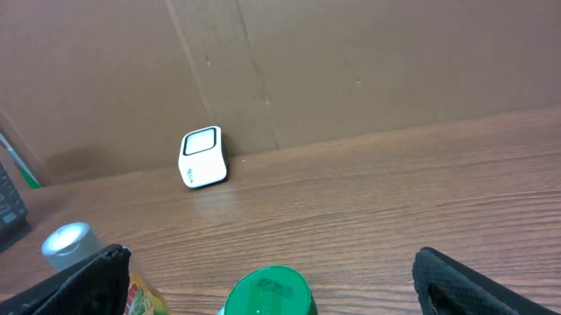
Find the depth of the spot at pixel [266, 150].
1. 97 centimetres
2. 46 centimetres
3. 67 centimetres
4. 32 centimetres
3
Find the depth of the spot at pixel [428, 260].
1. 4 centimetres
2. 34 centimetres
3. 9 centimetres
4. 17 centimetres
3
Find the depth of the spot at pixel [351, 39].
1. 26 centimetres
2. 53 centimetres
2
